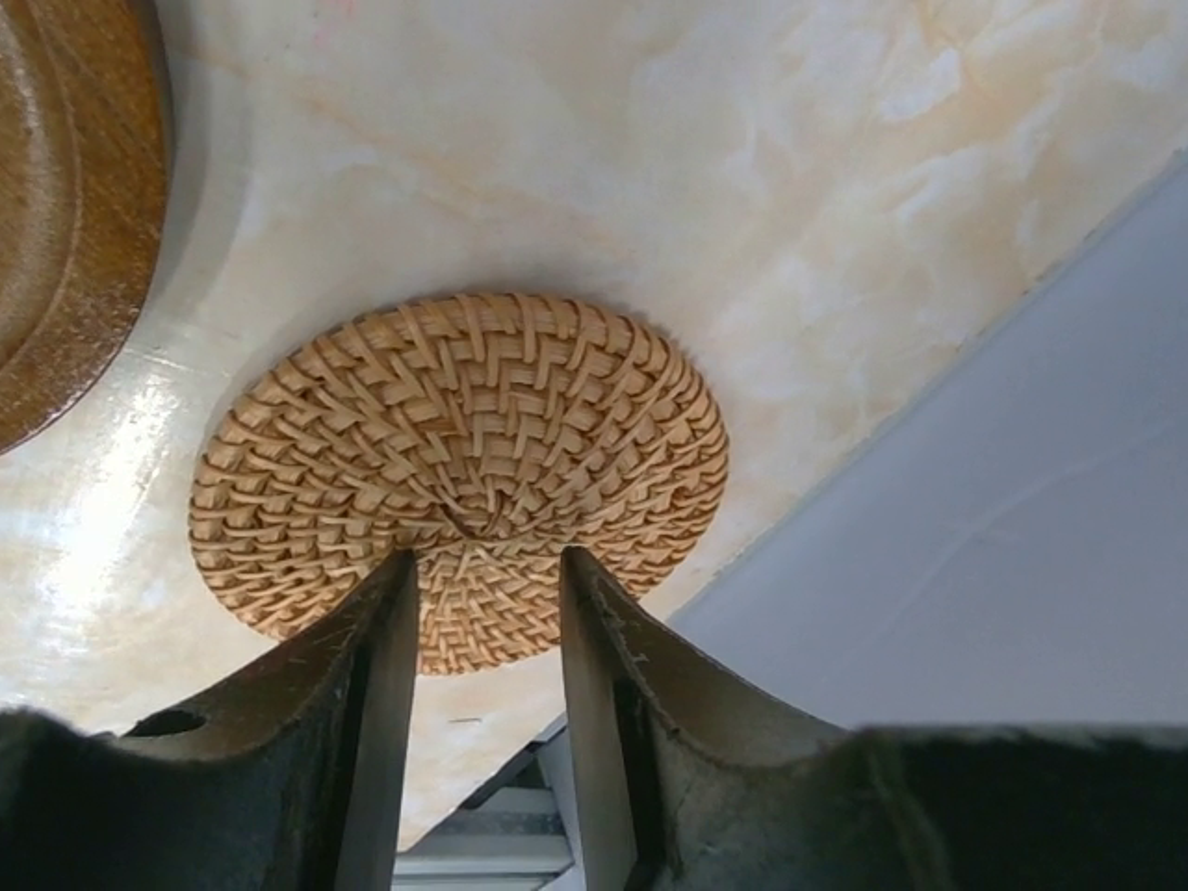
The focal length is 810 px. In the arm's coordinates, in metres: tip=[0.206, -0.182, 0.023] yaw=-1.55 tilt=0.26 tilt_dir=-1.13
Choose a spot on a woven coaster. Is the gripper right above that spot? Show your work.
Woven coaster: at (483, 431)
Going straight down, the gripper lands at: (485, 551)
Offset right in the picture ≈ 0.001 m
Offset up in the picture ≈ 0.029 m
Picture right, in the arm's axes = (cos(yaw), sin(yaw)) = (cos(-1.55), sin(-1.55)) = (0.021, -1.000)
Picture up, in the arm's axes = (-sin(yaw), cos(yaw)) = (1.000, 0.021)
Move = offset right × picture right + offset up × picture up = 0.001 × (0.021, -1.000) + 0.029 × (1.000, 0.021) = (0.029, 0.000) m
Goal = tip + move = (0.206, -0.182) + (0.029, 0.000) = (0.235, -0.182) m
Length of the move = √(0.029² + 0.000²) = 0.029 m
Lined up (within 0.02 m)? 0.029 ≥ 0.02, so no
